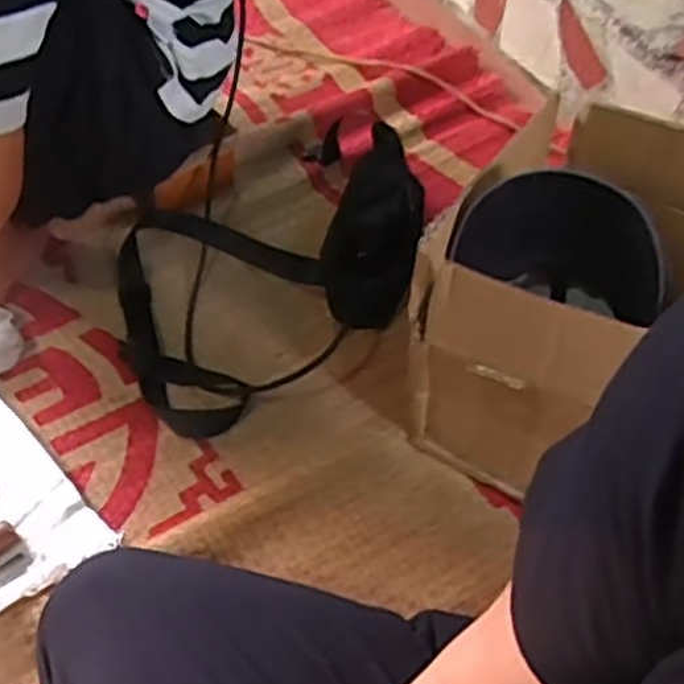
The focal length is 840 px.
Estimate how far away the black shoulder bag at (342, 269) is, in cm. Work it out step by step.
Edges: (123, 342), (424, 228)
Real size ≈ 30.5 cm
Size in the image = √((424 - 123)² + (342 - 228)²) = 322 px
Distance from the camera = focal length · real size / size in the image = 840 · 30.5 / 322 = 79.6 cm
